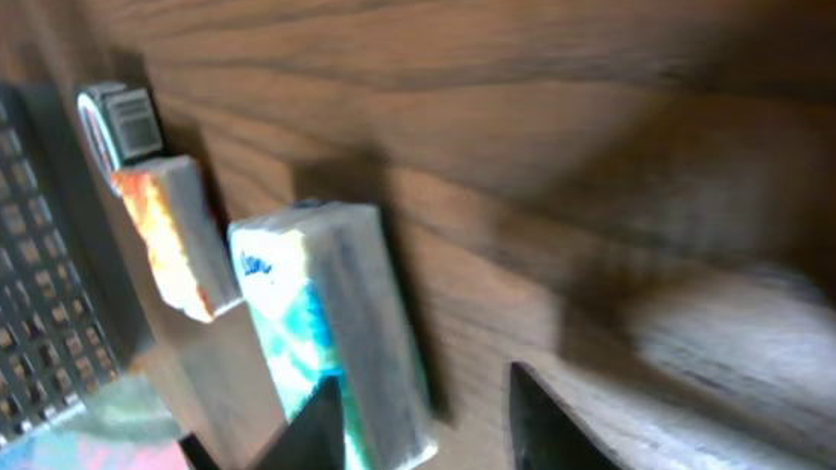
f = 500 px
- Gripper-to-teal tissue pack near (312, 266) alignment offset, please. In metres, please.
= left by 0.023, up by 0.015
- Along the approach axis only, how far from the fingertips to the teal tissue pack? In metres, please. Leave out the unit.
= 0.028
